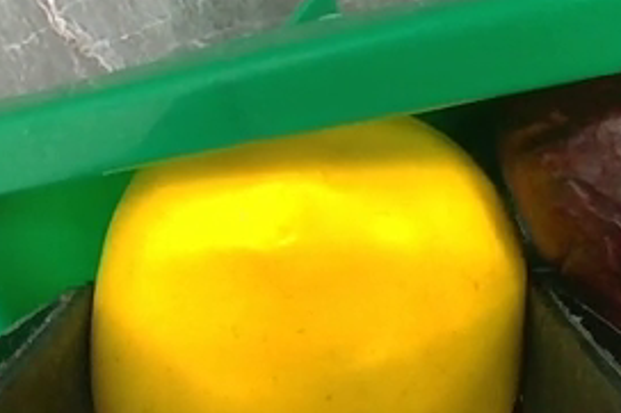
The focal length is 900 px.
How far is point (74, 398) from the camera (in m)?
0.124
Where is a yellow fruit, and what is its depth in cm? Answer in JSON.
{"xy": [309, 334], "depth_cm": 12.0}
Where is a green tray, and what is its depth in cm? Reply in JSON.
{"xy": [268, 71], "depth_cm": 11.2}
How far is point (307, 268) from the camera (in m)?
0.119
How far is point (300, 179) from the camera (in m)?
0.121
